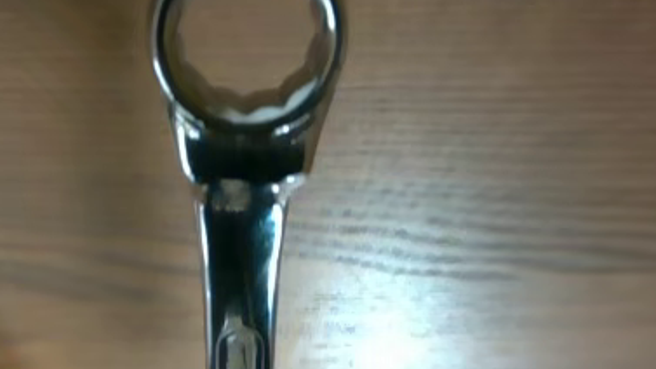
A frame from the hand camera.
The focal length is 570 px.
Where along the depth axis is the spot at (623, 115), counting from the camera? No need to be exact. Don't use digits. Seven inches.
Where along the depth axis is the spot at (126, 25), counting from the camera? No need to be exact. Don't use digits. Five inches.
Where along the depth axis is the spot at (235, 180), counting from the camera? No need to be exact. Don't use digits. Three inches.
